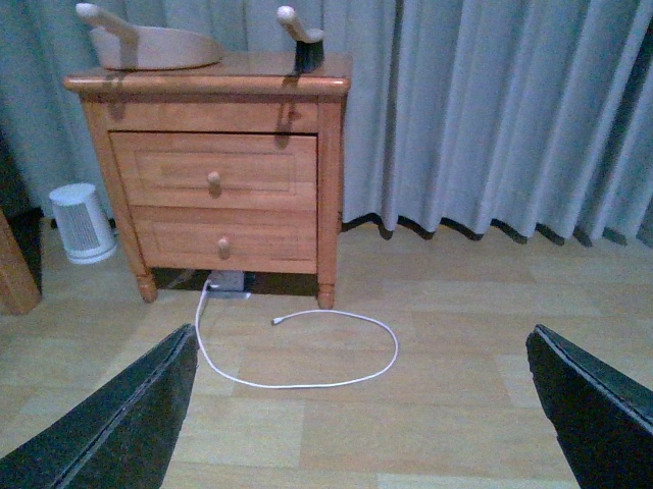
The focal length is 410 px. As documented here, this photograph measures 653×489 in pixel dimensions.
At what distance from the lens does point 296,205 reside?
0.803m

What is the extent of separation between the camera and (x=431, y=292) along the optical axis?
3.329 feet

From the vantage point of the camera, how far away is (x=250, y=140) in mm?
738

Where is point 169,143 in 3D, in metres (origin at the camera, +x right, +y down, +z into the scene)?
(-0.292, -0.198, 0.753)

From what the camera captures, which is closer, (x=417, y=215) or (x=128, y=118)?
(x=128, y=118)

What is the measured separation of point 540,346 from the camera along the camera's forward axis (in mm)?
96

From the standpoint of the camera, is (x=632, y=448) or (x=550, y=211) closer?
(x=632, y=448)

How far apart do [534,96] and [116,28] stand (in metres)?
0.878

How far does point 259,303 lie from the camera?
968 mm

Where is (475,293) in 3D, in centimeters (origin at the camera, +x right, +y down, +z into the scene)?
(37.2, 11.1, 101.1)

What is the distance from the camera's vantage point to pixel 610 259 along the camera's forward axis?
1129mm

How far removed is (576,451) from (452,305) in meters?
0.934

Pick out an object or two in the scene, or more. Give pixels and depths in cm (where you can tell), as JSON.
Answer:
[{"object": "small white heater", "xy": [81, 221], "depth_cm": 104.9}, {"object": "white cable", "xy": [306, 386]}, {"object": "small black-bristled brush", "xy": [302, 42]}, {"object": "nightstand", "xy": [219, 182], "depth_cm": 78.6}, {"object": "beige dustpan", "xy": [152, 46]}]

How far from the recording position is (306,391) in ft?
2.477

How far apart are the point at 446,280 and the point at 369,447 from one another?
0.524 meters

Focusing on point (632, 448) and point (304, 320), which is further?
point (304, 320)

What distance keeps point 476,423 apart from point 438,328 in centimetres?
24.2

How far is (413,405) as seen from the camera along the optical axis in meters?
0.736
